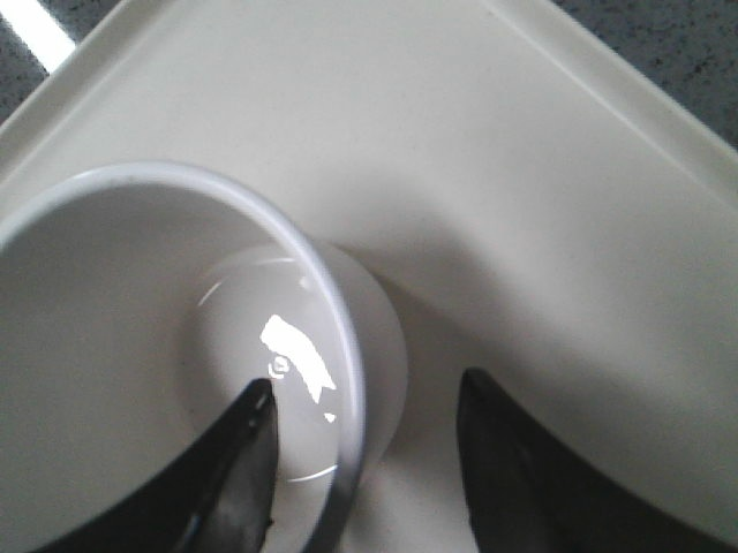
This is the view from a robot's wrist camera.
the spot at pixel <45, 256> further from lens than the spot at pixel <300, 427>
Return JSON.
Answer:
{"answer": false}
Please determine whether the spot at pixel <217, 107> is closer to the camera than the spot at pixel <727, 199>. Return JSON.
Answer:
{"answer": false}
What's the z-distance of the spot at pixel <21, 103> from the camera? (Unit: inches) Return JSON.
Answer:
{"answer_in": 9.4}
